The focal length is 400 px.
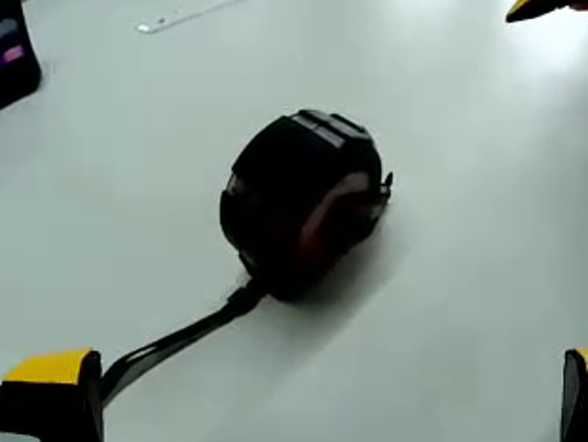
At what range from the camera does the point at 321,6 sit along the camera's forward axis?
20.66 inches

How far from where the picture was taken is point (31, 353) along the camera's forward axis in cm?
20.4

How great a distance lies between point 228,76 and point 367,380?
321mm

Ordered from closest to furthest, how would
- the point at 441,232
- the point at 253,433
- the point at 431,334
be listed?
the point at 253,433
the point at 431,334
the point at 441,232

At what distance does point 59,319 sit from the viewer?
219mm

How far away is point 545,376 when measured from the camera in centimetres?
18.0

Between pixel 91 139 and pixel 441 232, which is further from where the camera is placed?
pixel 91 139

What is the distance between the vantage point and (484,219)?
253 millimetres

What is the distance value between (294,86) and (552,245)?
0.270 metres

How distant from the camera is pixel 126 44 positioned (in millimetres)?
472

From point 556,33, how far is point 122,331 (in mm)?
680

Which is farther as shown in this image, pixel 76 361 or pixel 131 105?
pixel 131 105

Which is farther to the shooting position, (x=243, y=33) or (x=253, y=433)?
(x=243, y=33)

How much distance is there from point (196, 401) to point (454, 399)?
5.10 inches

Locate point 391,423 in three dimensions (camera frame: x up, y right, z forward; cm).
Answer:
(-10.1, 4.4, 17.6)

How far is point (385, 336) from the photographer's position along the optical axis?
8.11 inches

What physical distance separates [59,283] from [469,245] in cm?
27.1

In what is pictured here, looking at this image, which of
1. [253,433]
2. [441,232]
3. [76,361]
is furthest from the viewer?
[441,232]

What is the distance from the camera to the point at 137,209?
0.904ft

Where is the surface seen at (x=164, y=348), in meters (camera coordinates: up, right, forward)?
(-0.069, -0.070, 0.201)

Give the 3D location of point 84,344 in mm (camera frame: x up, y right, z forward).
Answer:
(-75, -125, 208)

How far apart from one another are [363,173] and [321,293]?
0.250 ft

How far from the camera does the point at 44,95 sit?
401mm
